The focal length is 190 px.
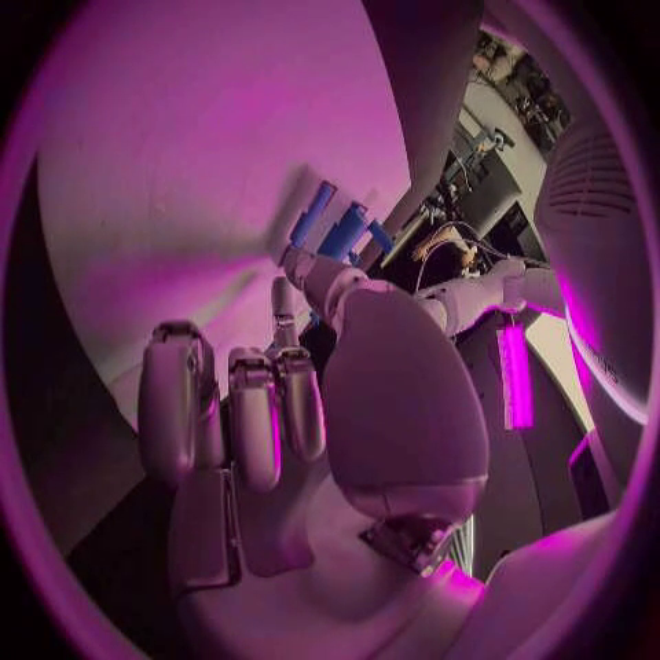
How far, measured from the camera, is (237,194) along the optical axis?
0.227 ft

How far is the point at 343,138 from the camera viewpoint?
8.8 centimetres

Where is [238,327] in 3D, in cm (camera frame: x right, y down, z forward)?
(-8.0, -0.1, 16.1)

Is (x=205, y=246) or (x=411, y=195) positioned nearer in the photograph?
(x=205, y=246)

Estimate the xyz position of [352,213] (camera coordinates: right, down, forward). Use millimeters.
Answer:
(20, -67, 123)

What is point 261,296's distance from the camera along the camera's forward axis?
159mm

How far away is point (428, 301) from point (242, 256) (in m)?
0.39

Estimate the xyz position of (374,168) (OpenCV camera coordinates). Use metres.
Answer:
(0.046, -0.117, 0.141)

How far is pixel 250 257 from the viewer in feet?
0.36

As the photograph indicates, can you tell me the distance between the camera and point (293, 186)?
3.65 inches

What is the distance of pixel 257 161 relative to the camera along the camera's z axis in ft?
0.21

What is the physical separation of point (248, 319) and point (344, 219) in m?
0.11

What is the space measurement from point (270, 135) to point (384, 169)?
0.474 ft

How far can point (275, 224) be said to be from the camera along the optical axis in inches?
4.19

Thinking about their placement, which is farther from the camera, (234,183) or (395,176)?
(395,176)

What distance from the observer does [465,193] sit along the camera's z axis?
1006 millimetres

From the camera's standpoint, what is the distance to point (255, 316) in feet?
0.58

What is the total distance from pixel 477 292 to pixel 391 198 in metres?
0.32

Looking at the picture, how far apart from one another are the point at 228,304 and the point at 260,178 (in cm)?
7.8

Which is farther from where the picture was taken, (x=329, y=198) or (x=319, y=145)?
(x=329, y=198)

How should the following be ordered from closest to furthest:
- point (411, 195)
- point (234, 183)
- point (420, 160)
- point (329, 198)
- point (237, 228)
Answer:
point (234, 183) < point (237, 228) < point (329, 198) < point (420, 160) < point (411, 195)

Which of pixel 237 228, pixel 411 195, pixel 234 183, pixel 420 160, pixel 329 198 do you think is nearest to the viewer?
pixel 234 183

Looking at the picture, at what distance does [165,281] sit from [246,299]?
3.00 inches
